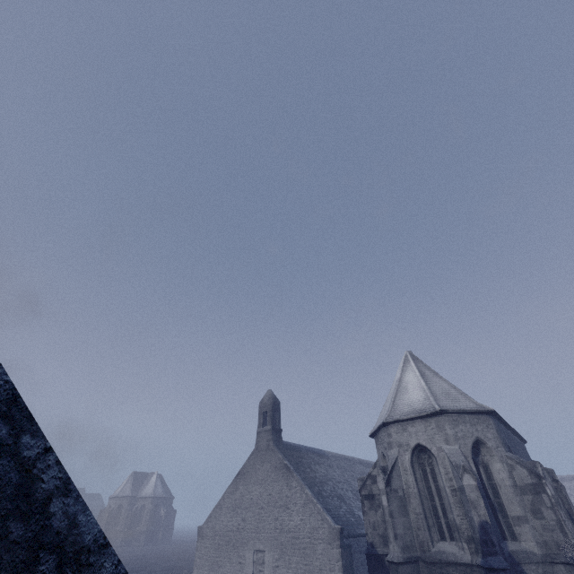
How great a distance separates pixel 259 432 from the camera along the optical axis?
81.4 ft

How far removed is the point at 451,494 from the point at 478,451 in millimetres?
2554

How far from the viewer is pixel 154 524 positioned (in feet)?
188

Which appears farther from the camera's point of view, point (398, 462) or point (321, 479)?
point (321, 479)

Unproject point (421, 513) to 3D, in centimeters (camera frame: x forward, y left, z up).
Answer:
(1248, -587, -984)

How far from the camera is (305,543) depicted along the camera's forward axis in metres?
17.8

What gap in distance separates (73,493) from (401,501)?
1583 cm

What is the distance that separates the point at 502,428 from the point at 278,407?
16.6 meters

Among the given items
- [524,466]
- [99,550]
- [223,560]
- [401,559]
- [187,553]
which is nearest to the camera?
[99,550]

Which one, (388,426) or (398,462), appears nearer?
(398,462)

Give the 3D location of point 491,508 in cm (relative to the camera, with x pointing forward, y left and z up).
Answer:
(1195, -850, -921)

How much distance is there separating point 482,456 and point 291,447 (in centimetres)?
1631

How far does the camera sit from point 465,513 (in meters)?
11.5

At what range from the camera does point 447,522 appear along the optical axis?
39.8ft

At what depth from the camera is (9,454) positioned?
39.4 inches

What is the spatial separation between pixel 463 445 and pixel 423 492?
280 centimetres

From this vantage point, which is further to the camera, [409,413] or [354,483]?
[354,483]

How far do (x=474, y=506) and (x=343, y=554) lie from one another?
9.72m

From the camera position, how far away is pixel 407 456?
1377 centimetres

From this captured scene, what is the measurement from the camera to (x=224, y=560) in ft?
69.1

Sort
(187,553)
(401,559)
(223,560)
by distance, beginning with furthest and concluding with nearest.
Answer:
(187,553)
(223,560)
(401,559)

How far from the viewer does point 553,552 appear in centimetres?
1079

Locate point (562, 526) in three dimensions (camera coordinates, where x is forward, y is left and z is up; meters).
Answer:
(10.77, -10.35, -9.01)
